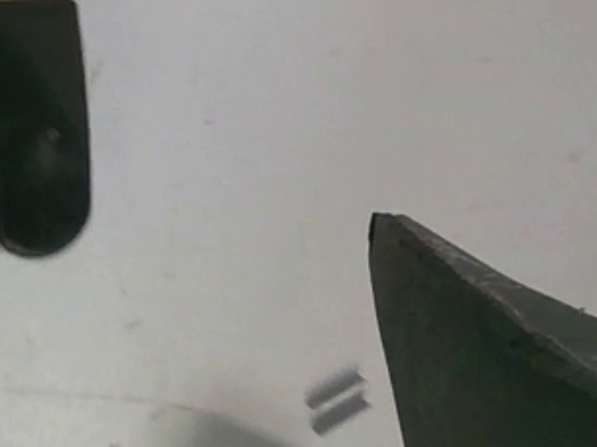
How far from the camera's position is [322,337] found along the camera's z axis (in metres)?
0.34

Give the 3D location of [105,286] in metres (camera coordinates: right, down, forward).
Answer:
(-0.066, 0.021, 0.284)

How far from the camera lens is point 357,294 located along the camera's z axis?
0.35 m

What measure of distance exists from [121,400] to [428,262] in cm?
20.1

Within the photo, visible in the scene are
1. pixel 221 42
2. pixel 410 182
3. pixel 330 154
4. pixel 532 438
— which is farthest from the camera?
pixel 410 182

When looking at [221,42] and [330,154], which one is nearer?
[221,42]

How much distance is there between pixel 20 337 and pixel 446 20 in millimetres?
198

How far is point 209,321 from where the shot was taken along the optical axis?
1.024ft

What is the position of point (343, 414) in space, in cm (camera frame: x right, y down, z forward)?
(1.6, 7.7, 36.1)

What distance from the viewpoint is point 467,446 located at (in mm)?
112

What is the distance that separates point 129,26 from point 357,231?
0.413 feet

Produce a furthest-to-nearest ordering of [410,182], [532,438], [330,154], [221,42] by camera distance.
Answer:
[410,182], [330,154], [221,42], [532,438]

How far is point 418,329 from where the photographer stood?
129 mm

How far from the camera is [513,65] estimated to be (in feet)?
1.18

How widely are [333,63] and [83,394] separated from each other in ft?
0.48

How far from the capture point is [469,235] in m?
0.37

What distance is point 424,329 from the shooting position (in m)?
0.13

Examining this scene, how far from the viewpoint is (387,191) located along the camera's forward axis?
0.34 metres

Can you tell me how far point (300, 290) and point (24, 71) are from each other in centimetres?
16.5

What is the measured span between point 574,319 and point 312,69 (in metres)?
0.21

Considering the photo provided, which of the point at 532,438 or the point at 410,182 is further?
the point at 410,182

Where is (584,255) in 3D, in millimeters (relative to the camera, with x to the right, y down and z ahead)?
(128, 13, 417)
